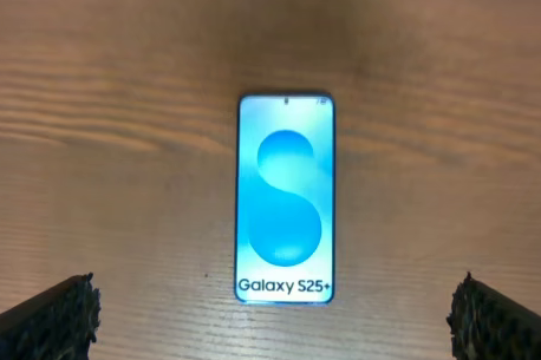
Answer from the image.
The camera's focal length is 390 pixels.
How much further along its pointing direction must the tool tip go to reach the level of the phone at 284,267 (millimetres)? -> Around 151 millimetres
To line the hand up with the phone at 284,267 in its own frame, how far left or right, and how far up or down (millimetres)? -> 4 millimetres to the right; 122 millimetres down
